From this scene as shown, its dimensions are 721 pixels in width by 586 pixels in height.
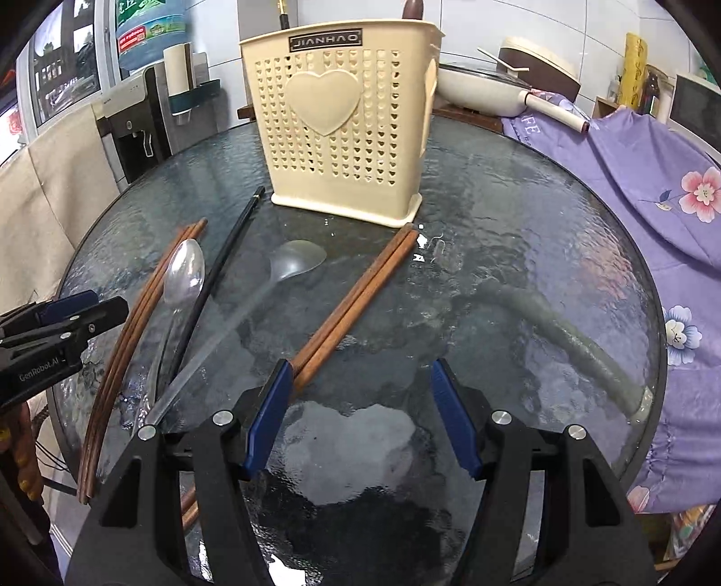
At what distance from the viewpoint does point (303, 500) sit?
93 millimetres

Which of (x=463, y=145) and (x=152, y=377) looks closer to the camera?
(x=152, y=377)

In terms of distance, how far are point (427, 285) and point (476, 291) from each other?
0.034 metres

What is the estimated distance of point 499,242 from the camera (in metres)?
0.207

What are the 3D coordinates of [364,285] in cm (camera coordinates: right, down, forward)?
(0.2, -0.3, 16.6)

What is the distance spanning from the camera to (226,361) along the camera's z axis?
0.138 m

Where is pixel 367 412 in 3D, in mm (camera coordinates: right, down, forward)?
(3, 58, 122)

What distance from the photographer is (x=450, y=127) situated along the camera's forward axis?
0.452 m

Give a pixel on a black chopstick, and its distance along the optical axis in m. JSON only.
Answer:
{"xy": [216, 266], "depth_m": 0.181}

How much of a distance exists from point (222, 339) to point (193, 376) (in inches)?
1.14

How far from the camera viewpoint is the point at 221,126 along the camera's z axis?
80.6cm

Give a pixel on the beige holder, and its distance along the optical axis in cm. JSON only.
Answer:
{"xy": [343, 122], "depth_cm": 16.3}

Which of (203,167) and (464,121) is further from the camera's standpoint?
(464,121)

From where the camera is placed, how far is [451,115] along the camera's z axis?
56.9cm

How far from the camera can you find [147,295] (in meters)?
0.162

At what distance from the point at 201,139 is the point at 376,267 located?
0.973 metres

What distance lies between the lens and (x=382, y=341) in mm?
148

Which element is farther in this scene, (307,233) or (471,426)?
(307,233)

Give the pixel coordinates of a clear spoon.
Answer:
[289,266]

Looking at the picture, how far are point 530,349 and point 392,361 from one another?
0.279ft
